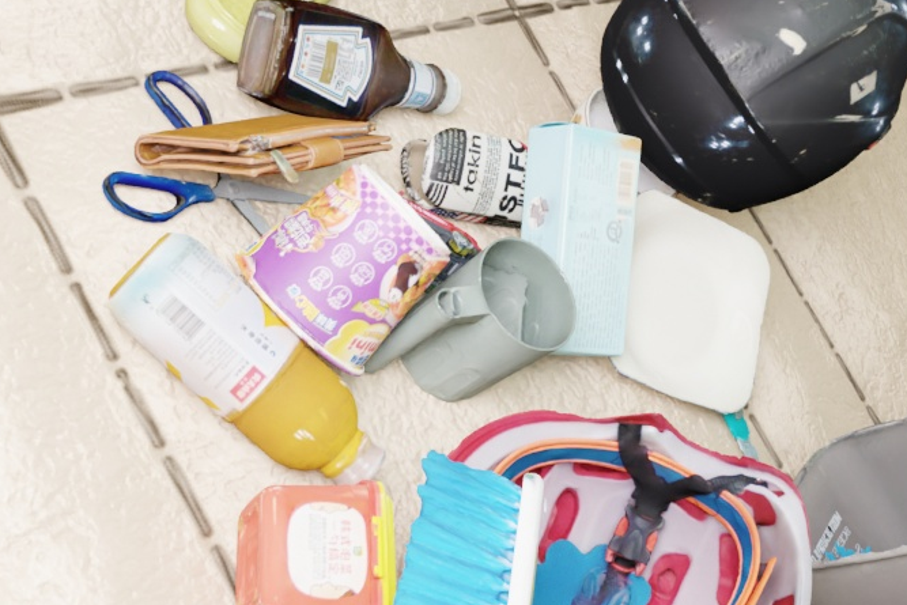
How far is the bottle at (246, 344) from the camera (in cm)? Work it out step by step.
Opposite edges: (140, 258), (366, 480)
True span: about 19.0 cm
Span in pixels = sqrt((366 - 140)^2 + (480 - 258)^2) = 317 px
Focal length: about 1250 px
Distance = focal length * true span / span in pixels = 1250 * 19.0 / 317 = 74.9 cm
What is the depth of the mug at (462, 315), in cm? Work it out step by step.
Opposite edges: (368, 373), (534, 245)
True span: about 14.3 cm
Span in pixels = sqrt((534 - 368)^2 + (373 - 245)^2) = 210 px
Distance = focal length * true span / span in pixels = 1250 * 14.3 / 210 = 85.1 cm
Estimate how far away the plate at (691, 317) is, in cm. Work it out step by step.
Opposite edges: (707, 213), (679, 400)
True span: about 15.7 cm
Span in pixels = sqrt((707 - 679)^2 + (400 - 213)^2) = 189 px
Distance = focal length * true span / span in pixels = 1250 * 15.7 / 189 = 103.8 cm
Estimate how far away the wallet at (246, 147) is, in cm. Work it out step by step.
Opposite edges: (152, 132), (386, 150)
True span: about 14.9 cm
Span in pixels = sqrt((386 - 152)^2 + (150 - 132)^2) = 235 px
Distance = focal length * true span / span in pixels = 1250 * 14.9 / 235 = 79.3 cm
